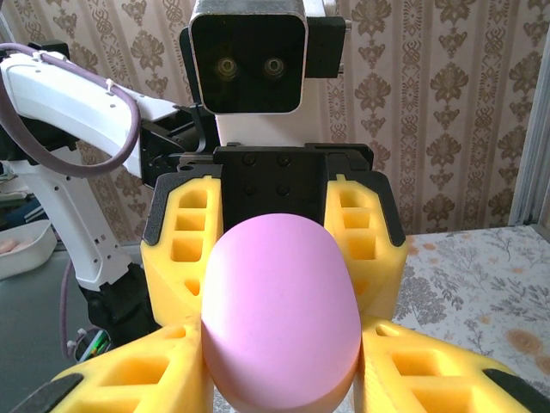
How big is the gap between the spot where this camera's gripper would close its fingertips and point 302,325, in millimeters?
18

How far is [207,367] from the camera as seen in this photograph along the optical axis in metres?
0.079

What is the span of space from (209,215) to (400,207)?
0.713 meters

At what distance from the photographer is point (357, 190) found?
135mm

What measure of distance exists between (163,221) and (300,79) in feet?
0.251

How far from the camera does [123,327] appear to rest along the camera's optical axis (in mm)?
502

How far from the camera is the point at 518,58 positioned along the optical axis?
0.603m

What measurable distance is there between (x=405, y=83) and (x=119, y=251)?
1.914 feet

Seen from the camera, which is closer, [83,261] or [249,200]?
[249,200]

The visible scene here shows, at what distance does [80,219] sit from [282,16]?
16.29 inches

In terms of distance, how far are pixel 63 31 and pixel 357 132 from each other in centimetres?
61.2

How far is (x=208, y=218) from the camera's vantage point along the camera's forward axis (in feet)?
0.403

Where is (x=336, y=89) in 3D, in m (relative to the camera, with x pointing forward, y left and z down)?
(0.656, -0.116, -0.229)

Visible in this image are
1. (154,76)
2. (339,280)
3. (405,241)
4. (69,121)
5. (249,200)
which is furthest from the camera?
(154,76)

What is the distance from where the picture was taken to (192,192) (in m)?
0.134

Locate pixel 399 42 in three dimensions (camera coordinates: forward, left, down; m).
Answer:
(0.608, -0.222, -0.299)

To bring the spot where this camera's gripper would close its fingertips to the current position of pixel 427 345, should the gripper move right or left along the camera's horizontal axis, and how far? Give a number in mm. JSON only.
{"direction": "right", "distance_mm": 32}

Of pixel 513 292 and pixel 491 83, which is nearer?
pixel 513 292

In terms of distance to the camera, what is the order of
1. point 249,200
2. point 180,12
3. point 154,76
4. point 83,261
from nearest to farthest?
1. point 249,200
2. point 83,261
3. point 180,12
4. point 154,76

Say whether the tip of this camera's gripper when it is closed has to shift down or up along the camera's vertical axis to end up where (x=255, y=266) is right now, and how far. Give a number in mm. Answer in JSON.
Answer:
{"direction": "up", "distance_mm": 20}

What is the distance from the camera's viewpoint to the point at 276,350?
0.075 metres

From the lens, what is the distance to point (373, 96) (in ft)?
2.157

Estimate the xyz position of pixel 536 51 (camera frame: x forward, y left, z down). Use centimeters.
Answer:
(59.5, -46.4, -27.7)

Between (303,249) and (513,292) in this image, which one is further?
(513,292)

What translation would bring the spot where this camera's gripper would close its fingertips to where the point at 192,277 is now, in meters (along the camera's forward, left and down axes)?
(0.012, 0.028, -0.013)

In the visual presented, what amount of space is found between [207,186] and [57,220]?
0.386 m

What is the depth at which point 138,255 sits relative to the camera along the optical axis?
0.807 meters
